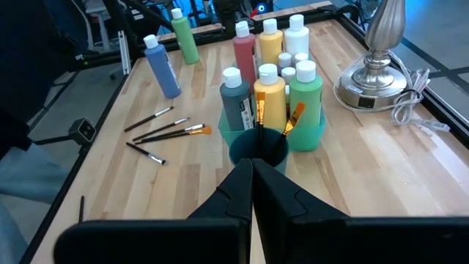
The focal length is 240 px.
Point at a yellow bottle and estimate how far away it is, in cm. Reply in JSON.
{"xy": [271, 37], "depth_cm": 48.8}
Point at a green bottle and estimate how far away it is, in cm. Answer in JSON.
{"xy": [306, 83], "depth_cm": 34.9}
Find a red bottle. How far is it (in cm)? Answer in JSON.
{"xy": [245, 39], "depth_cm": 50.0}
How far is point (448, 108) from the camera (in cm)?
42.4
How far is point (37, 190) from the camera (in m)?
0.863
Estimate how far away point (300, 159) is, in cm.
42.8
